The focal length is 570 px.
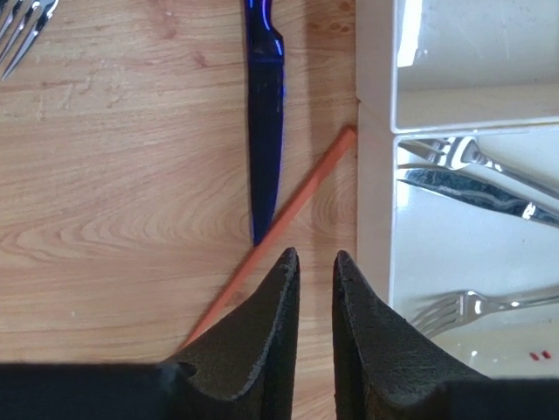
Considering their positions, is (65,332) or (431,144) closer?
(431,144)

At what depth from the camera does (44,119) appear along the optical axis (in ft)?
0.959

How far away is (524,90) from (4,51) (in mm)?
264

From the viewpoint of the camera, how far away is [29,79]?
28.4cm

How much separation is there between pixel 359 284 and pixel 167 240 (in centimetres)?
22.5

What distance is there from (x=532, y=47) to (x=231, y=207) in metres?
0.189

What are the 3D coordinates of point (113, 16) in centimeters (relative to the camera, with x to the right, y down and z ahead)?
(-8.0, -9.4, 27.7)

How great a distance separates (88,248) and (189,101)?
0.332 feet

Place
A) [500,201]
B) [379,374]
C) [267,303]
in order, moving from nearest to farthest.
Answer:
[379,374] → [267,303] → [500,201]

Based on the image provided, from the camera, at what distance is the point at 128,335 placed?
34.8 centimetres

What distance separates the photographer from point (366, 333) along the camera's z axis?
0.295 ft

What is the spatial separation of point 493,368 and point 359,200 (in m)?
0.137

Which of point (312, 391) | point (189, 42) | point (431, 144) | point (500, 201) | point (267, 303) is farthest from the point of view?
point (312, 391)

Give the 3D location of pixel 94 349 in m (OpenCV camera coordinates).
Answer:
(-0.109, 0.083, 0.348)

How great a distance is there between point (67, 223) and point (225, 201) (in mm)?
86

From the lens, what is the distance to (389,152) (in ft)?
0.812

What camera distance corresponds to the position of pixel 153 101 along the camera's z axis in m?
0.295

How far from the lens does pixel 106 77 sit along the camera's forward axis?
11.33 inches

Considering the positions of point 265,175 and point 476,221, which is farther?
point 476,221

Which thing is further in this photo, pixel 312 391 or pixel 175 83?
pixel 312 391

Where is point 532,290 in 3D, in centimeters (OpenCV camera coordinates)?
(16.8, 5.4, 36.6)

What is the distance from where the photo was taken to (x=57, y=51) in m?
0.280

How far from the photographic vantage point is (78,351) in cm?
34.8
